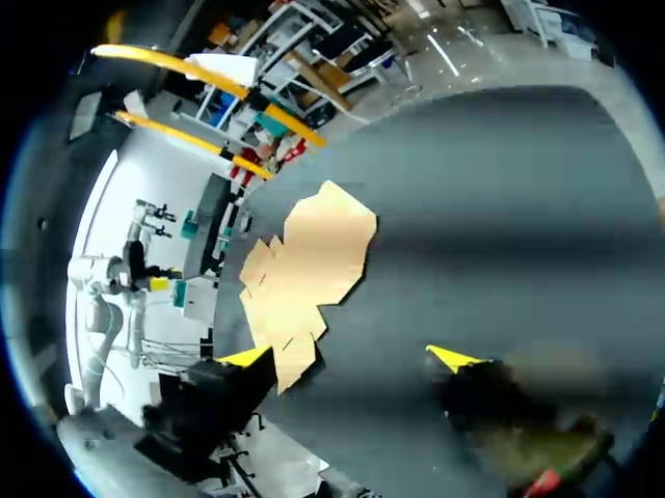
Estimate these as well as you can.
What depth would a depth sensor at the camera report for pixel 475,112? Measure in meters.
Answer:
~0.250 m
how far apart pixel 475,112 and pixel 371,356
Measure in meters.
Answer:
~0.425 m
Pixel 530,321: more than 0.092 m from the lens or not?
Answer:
yes
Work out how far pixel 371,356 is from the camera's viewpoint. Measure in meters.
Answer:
~0.277 m
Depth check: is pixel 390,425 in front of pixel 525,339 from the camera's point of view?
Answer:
no
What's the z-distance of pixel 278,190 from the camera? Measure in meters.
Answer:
~0.602 m
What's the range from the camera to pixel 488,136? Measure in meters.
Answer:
~0.231 m
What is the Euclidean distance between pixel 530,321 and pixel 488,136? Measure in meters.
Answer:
~0.262 m
